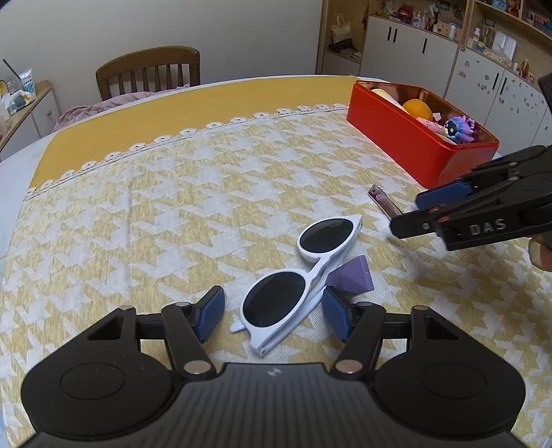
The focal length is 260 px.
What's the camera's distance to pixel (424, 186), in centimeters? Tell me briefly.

From the lens, pixel (424, 186) is about 26.0 cm away.

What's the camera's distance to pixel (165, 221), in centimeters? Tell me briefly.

From the lens, pixel (165, 221) is about 20.8 cm away.

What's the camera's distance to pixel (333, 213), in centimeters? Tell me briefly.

From the lens, pixel (333, 213) is about 22.6 cm away.

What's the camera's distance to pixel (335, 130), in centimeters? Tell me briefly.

From the lens, pixel (335, 130) is about 32.7 cm away.

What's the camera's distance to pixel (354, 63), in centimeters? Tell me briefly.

From the lens, pixel (354, 63) is about 224.9 cm away.

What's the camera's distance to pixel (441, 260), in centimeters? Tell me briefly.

From the lens, pixel (441, 260) is about 19.4 cm away.

